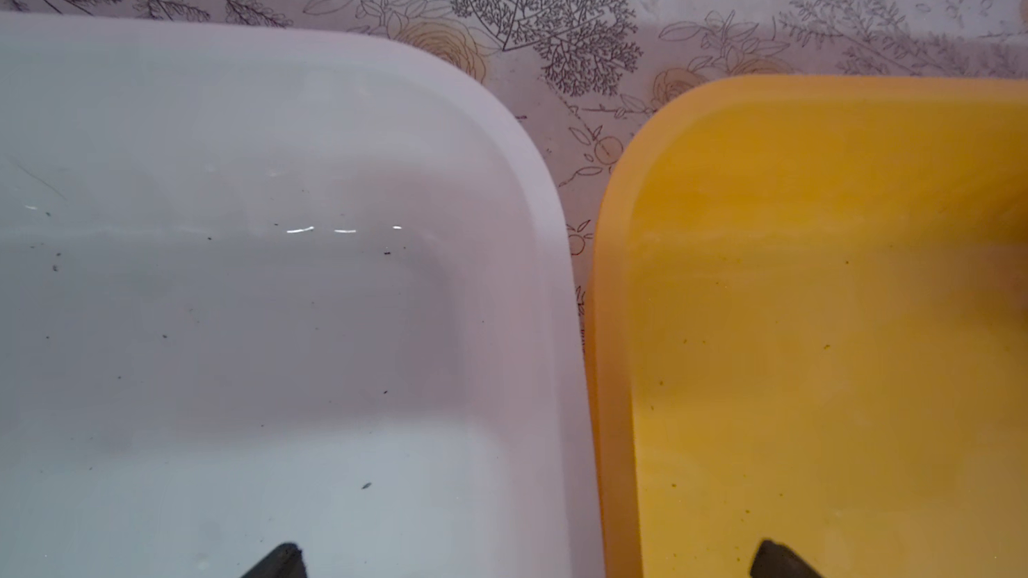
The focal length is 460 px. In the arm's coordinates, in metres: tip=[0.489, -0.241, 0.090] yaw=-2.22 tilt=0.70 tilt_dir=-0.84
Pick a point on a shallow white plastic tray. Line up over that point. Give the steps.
Shallow white plastic tray: pixel (231, 317)
Going straight down, the gripper lands at: (505, 494)
Error right in the picture ~ -0.094 m
Error up in the picture ~ 0.056 m
Picture right, in the arm's axes = (cos(yaw), sin(yaw)) = (cos(-2.22), sin(-2.22)) = (-0.605, -0.797)
Picture up, in the arm's axes = (-sin(yaw), cos(yaw)) = (0.797, -0.605)
Move = error right * picture right + error up * picture up = -0.094 * (-0.605, -0.797) + 0.056 * (0.797, -0.605) = (0.102, 0.041) m
Target = tip + move = (0.489, -0.241) + (0.102, 0.041) = (0.591, -0.200) m
Distance to move = sqrt(0.102**2 + 0.041**2) = 0.110 m
Lined up already (within 0.02 m)? 0.110 >= 0.02, so no
